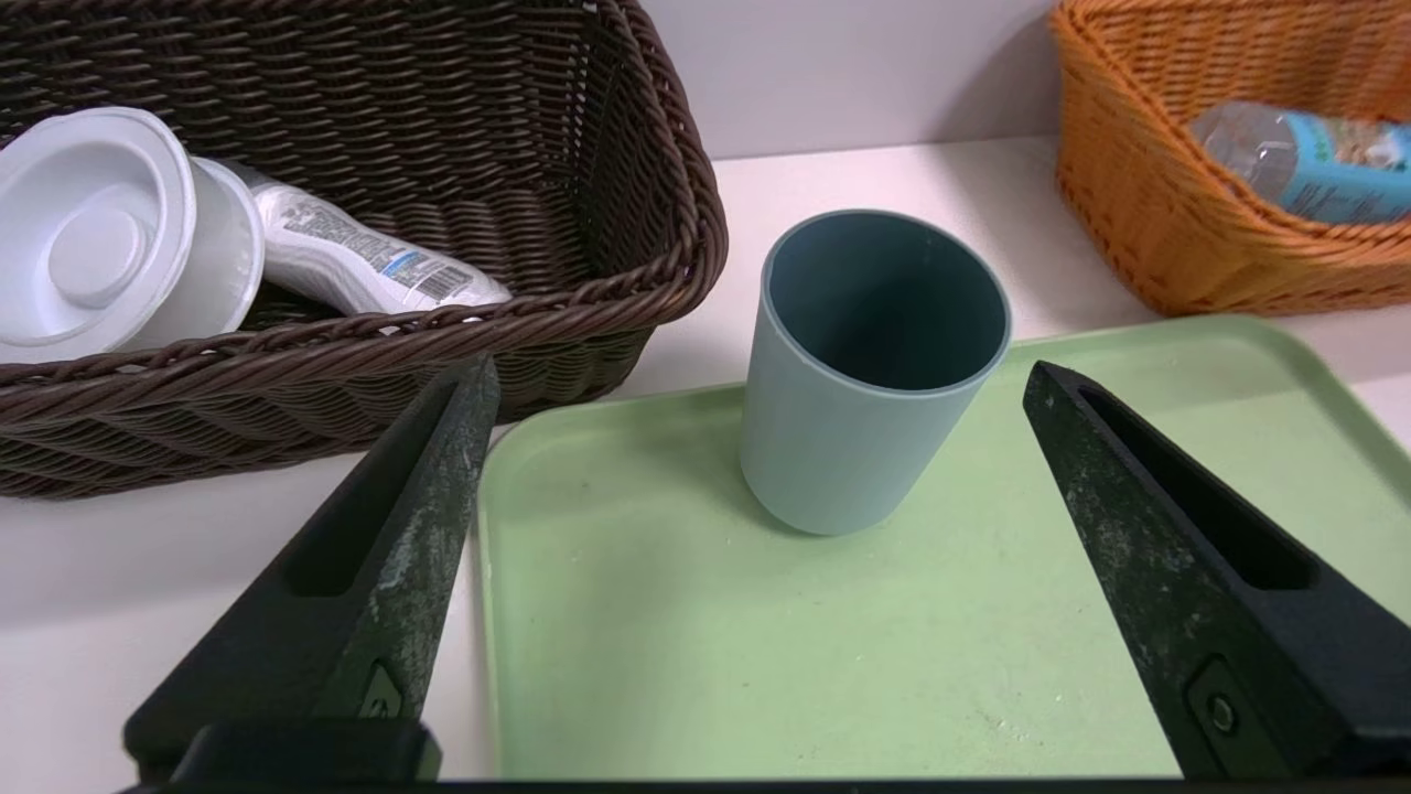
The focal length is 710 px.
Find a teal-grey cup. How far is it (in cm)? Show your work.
Pixel: (884, 307)
Endpoints: (755, 494), (938, 229)
Size in the image = √((938 − 755)² + (494 − 229)²) = 322 px
Physical size ≈ 11.0 cm
Distance from the camera = focal length × physical size ÷ size in the image = 710 × 11.0 ÷ 322 = 24.3 cm
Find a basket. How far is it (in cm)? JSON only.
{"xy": [482, 122], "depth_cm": 33.5}
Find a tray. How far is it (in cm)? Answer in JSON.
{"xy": [718, 646], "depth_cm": 24.4}
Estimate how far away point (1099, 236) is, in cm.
37.2
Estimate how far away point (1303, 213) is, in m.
0.337
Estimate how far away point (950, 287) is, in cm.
21.8
